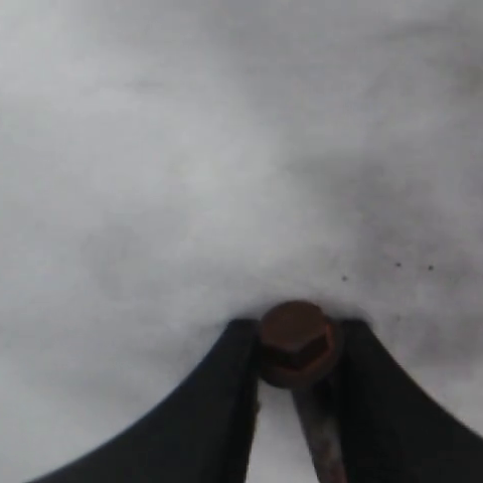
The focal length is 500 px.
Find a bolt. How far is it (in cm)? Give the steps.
Position in the image: (300, 337)
Edges: (300, 301), (300, 386)
Size in pixels = 386 - 301 = 85 px
Actual size ≈ 1.8 cm
Depth = focal length · actual size / size in pixels = 500 · 1.8 / 85 = 10.6 cm
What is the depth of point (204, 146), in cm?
9.3
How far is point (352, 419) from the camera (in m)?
0.10
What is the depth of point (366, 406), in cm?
8.3
